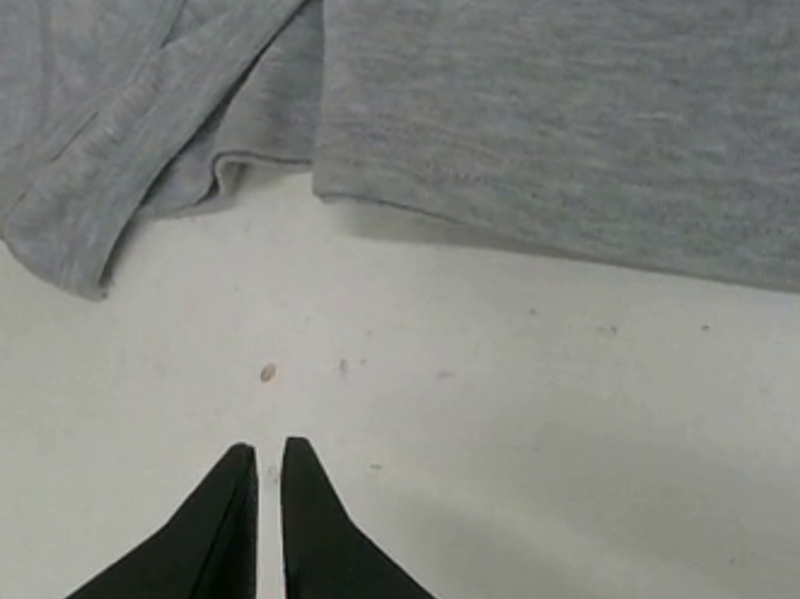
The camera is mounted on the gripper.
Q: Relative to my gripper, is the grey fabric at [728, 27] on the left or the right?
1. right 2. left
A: 1
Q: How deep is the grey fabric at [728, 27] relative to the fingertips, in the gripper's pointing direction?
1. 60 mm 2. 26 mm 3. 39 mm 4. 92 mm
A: 4
